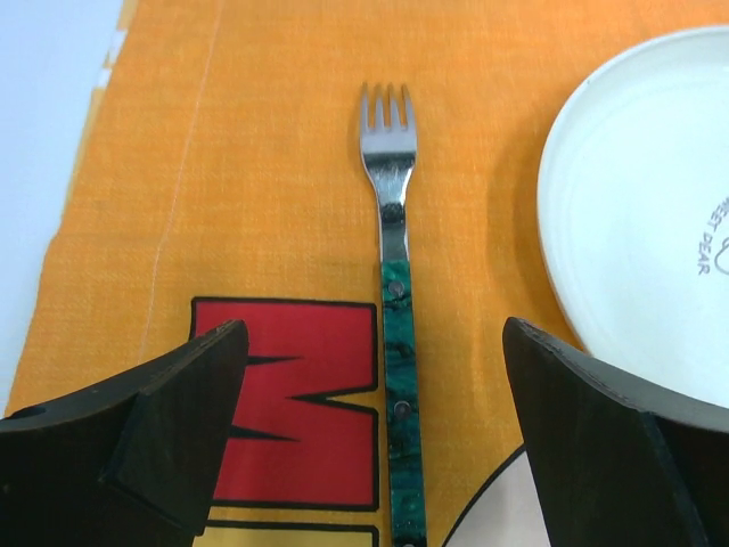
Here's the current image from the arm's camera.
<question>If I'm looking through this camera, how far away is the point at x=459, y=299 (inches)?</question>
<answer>Approximately 7.1 inches.</answer>
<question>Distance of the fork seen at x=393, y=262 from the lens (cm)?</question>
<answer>It's about 18.3 centimeters away.</answer>
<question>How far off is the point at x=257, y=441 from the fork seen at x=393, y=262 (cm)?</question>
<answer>About 8.6 centimeters.</answer>
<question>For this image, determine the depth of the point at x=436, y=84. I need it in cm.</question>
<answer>Roughly 22.1 centimeters from the viewpoint.</answer>
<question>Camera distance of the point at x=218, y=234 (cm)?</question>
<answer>Looks like 19.2 centimeters.</answer>
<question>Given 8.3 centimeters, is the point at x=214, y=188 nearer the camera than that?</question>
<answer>nope</answer>
